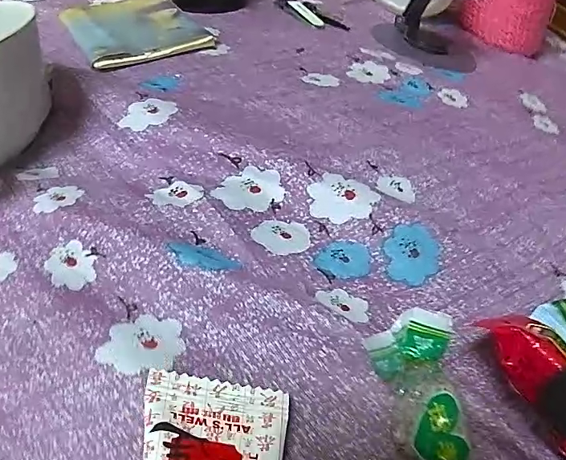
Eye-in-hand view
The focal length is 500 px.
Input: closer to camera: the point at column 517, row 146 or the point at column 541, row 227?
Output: The point at column 541, row 227
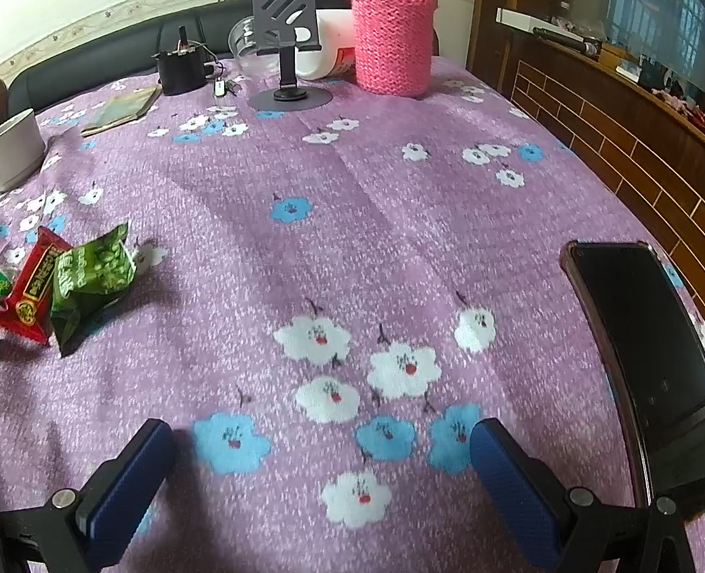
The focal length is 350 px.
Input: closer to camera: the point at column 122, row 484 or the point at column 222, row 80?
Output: The point at column 122, row 484
